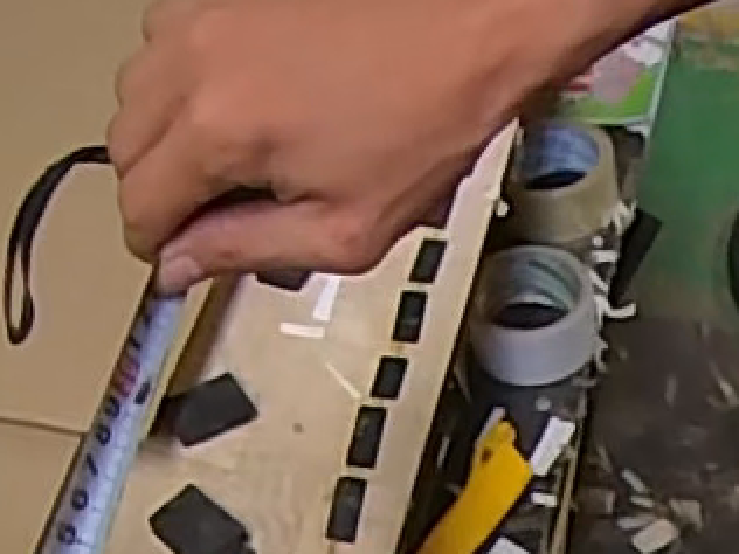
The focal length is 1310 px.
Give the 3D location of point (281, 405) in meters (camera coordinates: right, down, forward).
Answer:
(-0.050, 0.073, 0.740)

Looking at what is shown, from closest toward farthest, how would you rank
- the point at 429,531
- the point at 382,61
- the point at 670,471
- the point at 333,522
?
the point at 382,61
the point at 333,522
the point at 429,531
the point at 670,471

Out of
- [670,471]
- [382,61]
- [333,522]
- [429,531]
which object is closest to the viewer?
[382,61]

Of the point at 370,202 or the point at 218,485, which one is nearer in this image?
the point at 370,202

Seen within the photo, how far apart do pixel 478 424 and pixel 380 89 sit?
2.092 feet

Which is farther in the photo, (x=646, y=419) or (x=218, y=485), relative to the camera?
(x=646, y=419)

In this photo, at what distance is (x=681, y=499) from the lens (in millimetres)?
1510

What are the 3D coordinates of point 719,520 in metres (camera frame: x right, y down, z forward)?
(0.396, 0.276, 1.497)

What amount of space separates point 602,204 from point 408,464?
0.471 metres

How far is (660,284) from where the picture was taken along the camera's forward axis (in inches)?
78.19

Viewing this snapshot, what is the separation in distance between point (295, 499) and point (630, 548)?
86.4 cm

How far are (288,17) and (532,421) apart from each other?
65.4 cm

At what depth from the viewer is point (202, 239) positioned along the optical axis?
0.379 m

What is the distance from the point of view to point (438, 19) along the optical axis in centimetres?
35.8

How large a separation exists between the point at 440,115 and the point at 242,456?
39.7 centimetres

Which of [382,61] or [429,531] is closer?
[382,61]

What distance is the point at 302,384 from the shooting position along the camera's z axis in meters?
0.749

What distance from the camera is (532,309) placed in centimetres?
104.8

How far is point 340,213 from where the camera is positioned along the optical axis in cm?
36.1

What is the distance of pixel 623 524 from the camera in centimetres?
148.4

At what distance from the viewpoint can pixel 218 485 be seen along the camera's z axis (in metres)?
0.700

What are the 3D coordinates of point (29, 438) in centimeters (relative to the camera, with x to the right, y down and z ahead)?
(-18.1, 8.6, 68.9)

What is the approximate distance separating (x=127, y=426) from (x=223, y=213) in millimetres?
67
